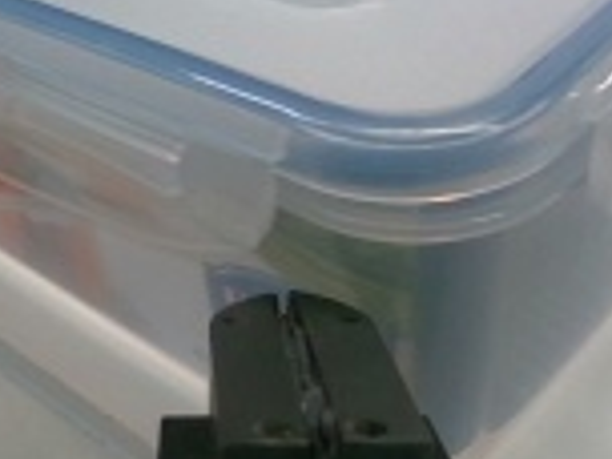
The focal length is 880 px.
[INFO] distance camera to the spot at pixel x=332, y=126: 10 centimeters
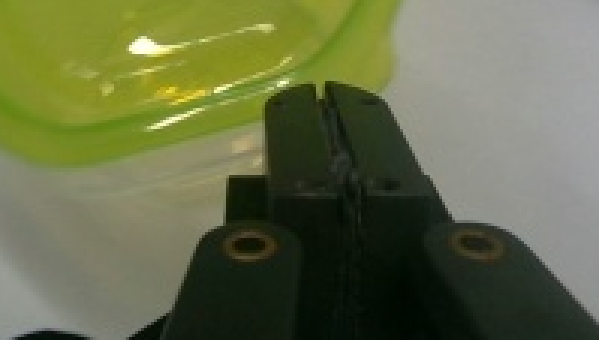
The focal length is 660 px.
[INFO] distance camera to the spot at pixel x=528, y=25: 19 centimeters
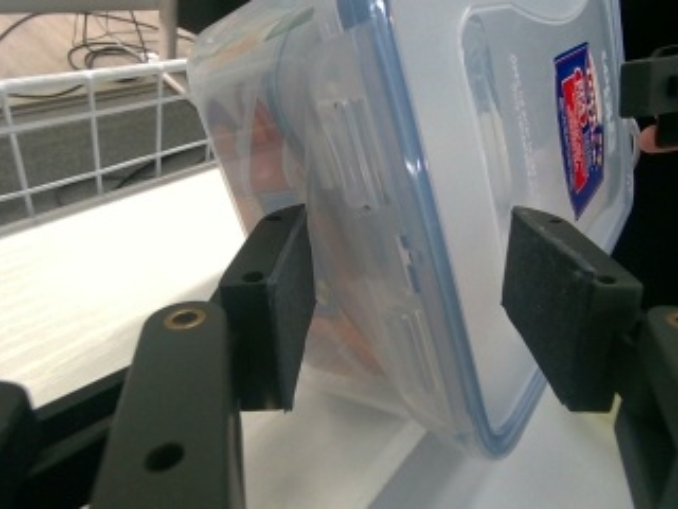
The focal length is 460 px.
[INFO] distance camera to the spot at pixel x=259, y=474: 31 centimeters
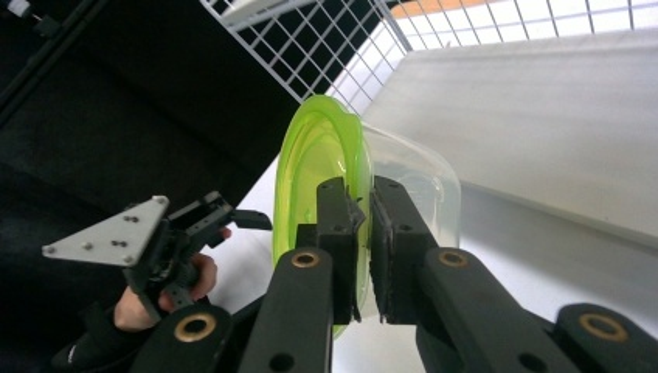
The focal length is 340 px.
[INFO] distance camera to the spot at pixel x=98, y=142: 105 centimeters
